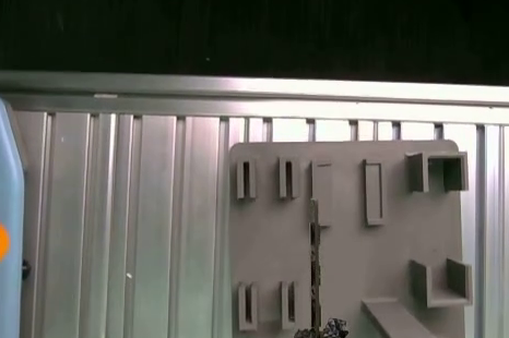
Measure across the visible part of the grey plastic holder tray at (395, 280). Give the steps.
Physical span ≈ 19.8 cm
Opposite edges: (231, 265), (460, 262)
Span in pixels = √((460 − 231)² + (265 − 262)²) = 229 px
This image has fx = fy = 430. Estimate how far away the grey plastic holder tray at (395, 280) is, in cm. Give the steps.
Depth = focal length × physical span ÷ span in pixels = 430 × 19.8 ÷ 229 = 37.2 cm
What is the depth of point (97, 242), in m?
0.386
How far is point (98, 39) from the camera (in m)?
1.176
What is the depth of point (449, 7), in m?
1.213
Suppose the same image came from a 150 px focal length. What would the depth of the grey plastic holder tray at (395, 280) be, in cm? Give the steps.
Depth = focal length × physical span ÷ span in pixels = 150 × 19.8 ÷ 229 = 13.0 cm
